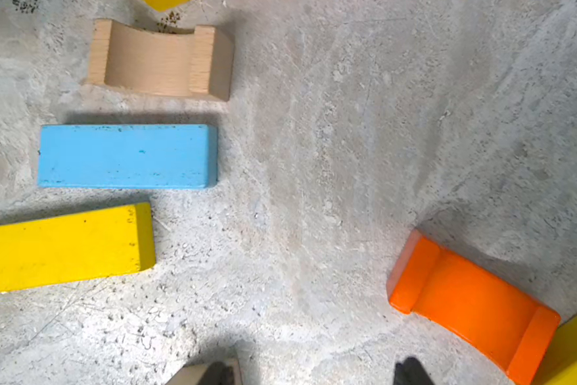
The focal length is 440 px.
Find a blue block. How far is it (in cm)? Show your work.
Position in the image: (149, 155)
Edge pixels: (39, 157), (216, 157)
Span in pixels = 216 − 39 = 177 px
Real span ≈ 8.8 cm
Depth = focal length × real span / span in pixels = 440 × 8.8 / 177 = 21.9 cm
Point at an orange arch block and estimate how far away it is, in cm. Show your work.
Position in the image: (438, 287)
Edge pixels: (455, 333), (492, 274)
Span in pixels = √((492 − 455)² + (333 − 274)²) = 70 px
Real span ≈ 2.8 cm
Depth = focal length × real span / span in pixels = 440 × 2.8 / 70 = 17.6 cm
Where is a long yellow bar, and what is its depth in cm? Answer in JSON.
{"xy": [88, 245], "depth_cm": 21.1}
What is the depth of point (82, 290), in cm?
22.4
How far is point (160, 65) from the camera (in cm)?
21.9
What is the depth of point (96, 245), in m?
0.211
